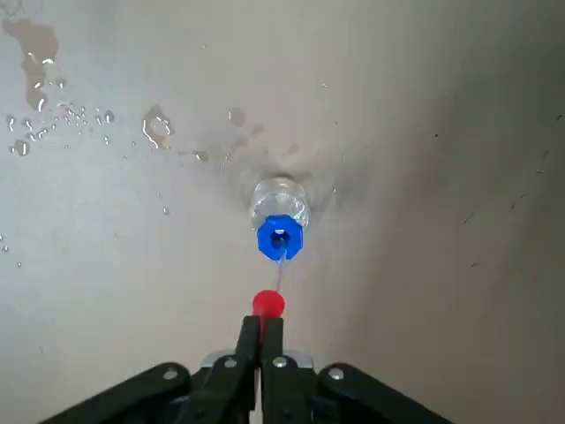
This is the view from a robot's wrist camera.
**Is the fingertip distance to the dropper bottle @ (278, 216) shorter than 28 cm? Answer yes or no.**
Yes

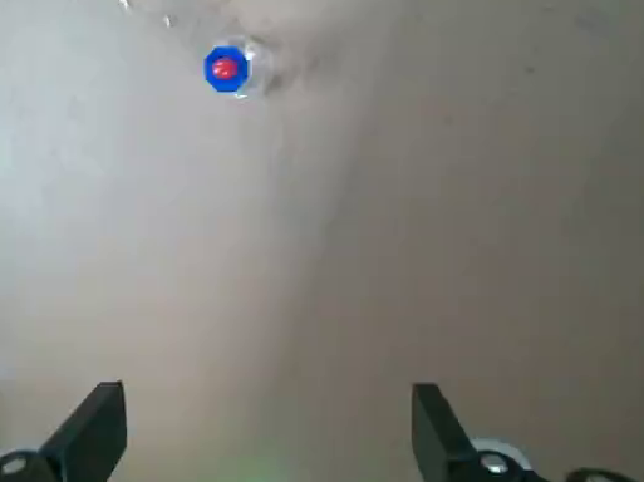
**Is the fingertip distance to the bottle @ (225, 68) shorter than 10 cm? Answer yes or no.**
No

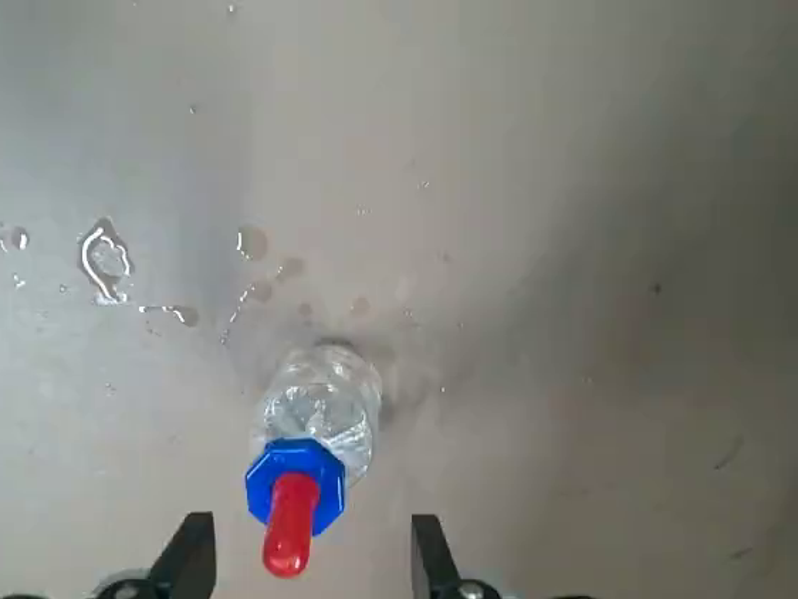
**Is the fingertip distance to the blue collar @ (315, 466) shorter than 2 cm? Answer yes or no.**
No

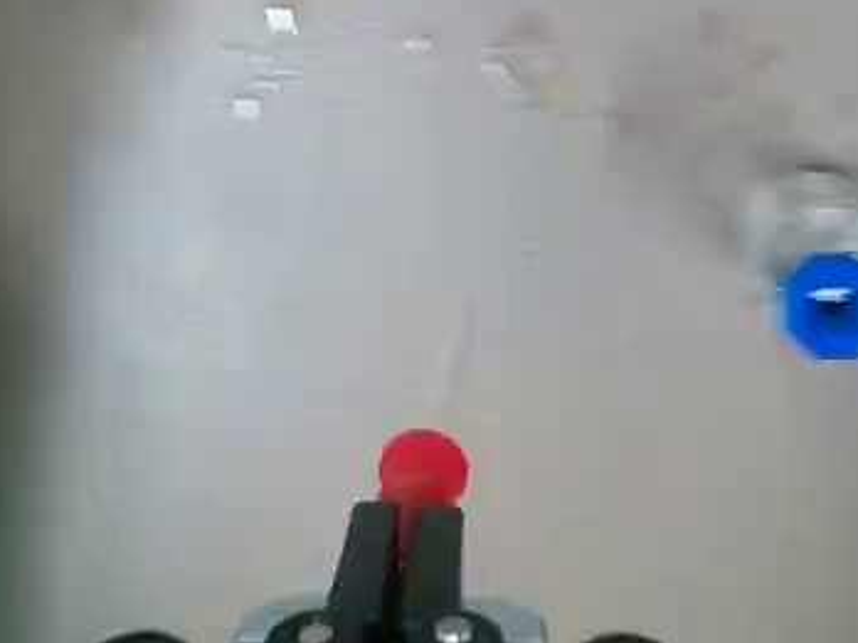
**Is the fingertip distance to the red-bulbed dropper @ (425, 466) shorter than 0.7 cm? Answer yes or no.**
No

